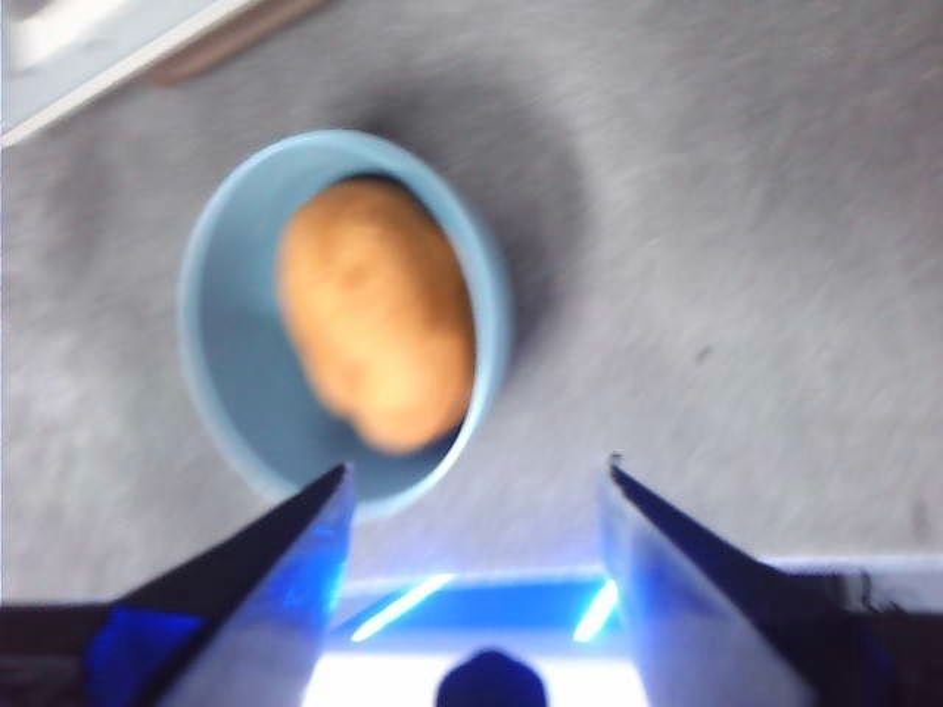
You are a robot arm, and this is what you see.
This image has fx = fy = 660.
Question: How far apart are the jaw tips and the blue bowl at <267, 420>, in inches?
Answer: 5.3

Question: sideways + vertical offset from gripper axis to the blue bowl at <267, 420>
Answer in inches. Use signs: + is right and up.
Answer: [-3.1, -1.5]

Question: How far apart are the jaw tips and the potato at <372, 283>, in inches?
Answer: 3.4

